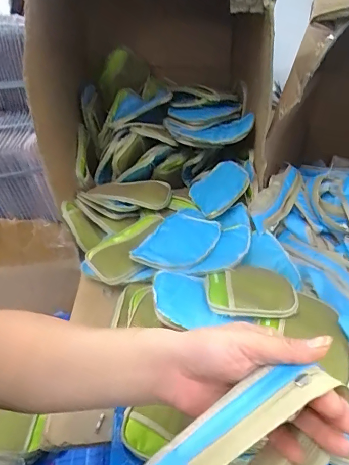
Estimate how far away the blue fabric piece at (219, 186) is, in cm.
89.7
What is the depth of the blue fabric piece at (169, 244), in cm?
76.0
